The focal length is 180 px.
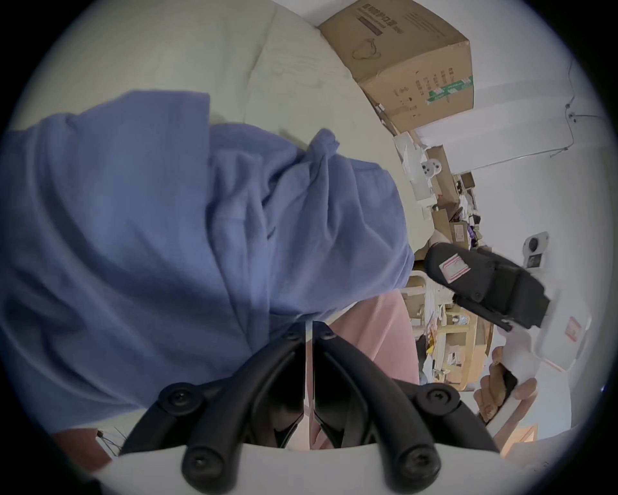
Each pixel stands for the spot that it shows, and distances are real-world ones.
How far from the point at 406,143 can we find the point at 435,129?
64.49 inches

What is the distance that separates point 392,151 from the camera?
481 mm

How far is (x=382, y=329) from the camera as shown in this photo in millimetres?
214

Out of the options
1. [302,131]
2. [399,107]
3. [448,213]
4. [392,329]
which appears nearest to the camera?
[302,131]

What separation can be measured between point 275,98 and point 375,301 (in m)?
0.280

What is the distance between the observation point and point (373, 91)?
1.650 ft

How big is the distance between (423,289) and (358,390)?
0.721 meters

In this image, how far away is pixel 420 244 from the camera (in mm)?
497

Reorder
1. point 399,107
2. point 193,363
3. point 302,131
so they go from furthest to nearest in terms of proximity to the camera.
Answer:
1. point 399,107
2. point 302,131
3. point 193,363

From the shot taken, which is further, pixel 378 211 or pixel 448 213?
pixel 448 213

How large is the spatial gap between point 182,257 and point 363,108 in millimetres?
530

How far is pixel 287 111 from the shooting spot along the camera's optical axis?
0.541 ft

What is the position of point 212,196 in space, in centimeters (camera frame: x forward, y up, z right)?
(9.6, 3.1, -5.8)

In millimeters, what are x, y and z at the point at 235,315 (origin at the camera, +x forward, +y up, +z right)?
(98, -40, -44)

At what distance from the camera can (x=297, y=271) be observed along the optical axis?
115 millimetres

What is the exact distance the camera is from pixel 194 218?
0.088m

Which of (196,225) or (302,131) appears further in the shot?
(302,131)

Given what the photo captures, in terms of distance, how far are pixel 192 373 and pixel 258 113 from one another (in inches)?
8.09

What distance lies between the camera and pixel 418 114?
635mm

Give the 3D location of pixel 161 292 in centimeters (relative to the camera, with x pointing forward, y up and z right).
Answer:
(7.3, -2.3, -7.7)

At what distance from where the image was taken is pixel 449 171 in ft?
3.703

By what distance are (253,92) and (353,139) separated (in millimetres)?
196

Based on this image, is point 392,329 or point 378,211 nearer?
point 378,211
